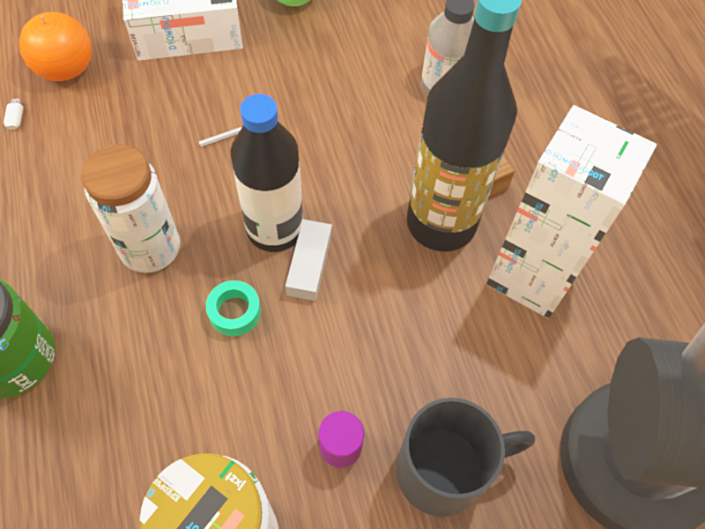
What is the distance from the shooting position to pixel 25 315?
62.6 cm

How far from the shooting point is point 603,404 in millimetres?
649

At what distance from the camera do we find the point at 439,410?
61.0 cm

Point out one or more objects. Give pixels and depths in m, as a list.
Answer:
- bottle [464, 134]: 0.588 m
- plug [13, 115]: 0.812 m

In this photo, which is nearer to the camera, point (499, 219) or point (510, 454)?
point (510, 454)

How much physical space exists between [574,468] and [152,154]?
1.765 ft

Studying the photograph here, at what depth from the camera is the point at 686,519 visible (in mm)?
605

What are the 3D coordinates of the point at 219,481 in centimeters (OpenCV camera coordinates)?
(-9.2, 15.0, 50.2)

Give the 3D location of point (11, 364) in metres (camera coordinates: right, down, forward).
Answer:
(-0.292, 0.086, 0.624)

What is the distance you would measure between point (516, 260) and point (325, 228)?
0.639 feet

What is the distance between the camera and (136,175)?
24.57 inches

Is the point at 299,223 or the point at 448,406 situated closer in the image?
the point at 448,406

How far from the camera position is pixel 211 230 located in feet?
2.50

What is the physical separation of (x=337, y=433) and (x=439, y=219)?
8.92 inches

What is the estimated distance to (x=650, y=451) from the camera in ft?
1.60

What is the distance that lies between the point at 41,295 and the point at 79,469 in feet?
0.60

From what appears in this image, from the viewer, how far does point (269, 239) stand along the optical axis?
2.387 feet

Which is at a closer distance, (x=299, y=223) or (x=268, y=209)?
(x=268, y=209)
